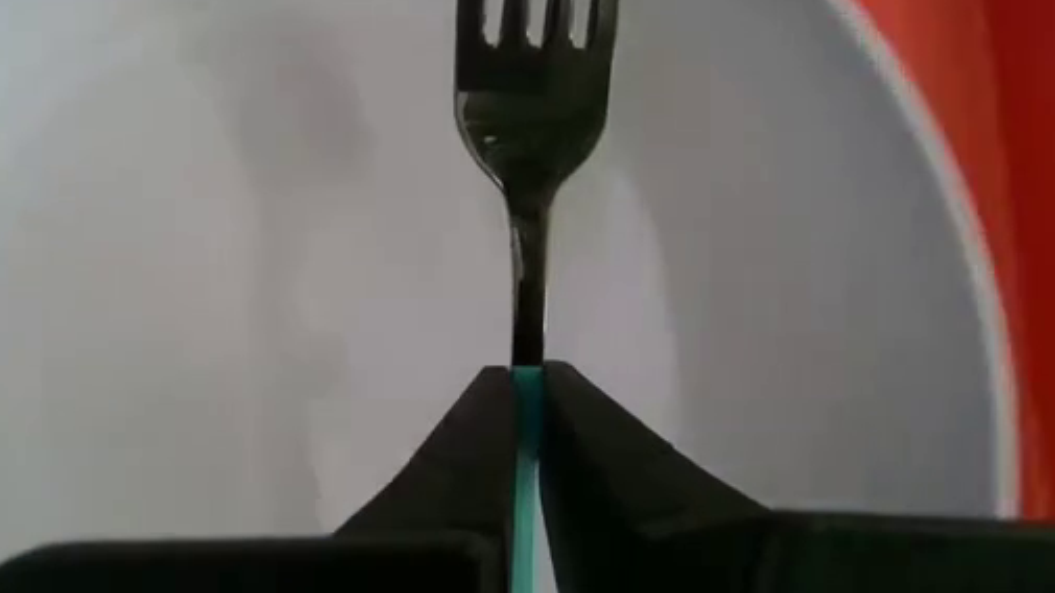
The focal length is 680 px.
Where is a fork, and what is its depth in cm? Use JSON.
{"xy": [533, 86], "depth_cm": 9.9}
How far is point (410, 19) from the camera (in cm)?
13.8
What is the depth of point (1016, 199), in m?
0.141
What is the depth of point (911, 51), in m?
0.143
